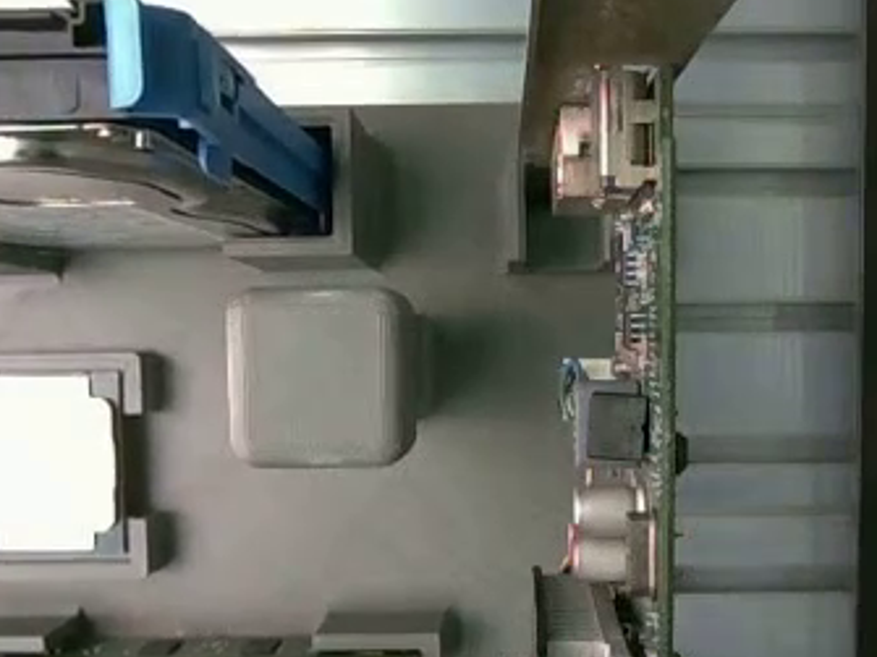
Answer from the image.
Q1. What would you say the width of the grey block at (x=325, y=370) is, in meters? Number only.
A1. 0.029

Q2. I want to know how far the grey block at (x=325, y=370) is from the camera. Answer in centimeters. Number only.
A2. 16.4

